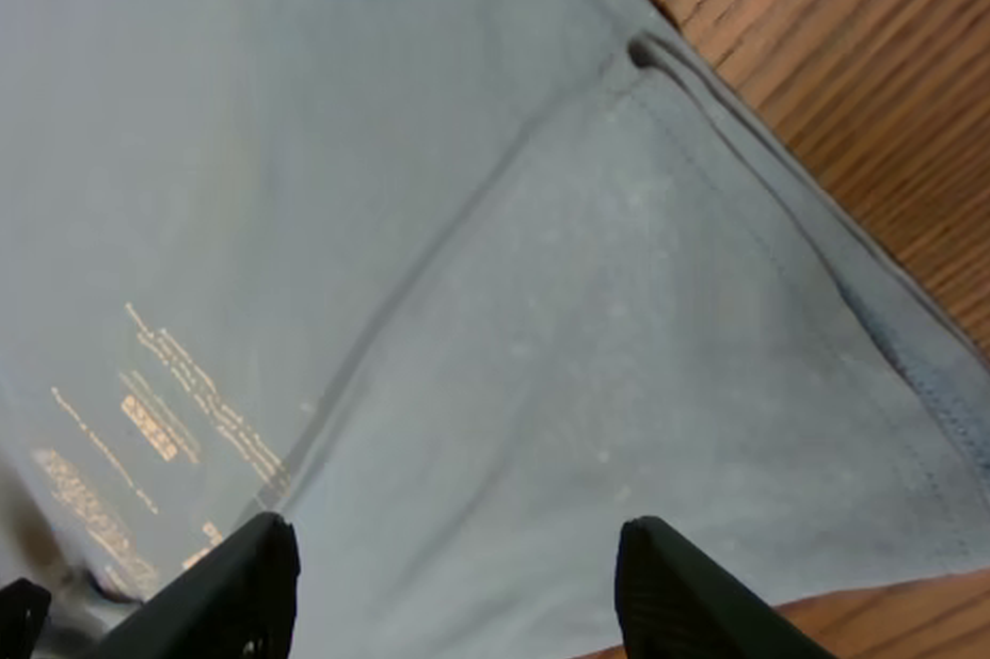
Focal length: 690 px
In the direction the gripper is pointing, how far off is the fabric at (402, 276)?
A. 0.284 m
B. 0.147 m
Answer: B.
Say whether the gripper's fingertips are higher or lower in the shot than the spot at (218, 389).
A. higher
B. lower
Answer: B.
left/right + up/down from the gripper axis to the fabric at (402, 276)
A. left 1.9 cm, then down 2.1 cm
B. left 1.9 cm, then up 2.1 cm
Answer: A.
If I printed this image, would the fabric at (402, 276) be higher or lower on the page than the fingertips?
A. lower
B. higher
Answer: B.
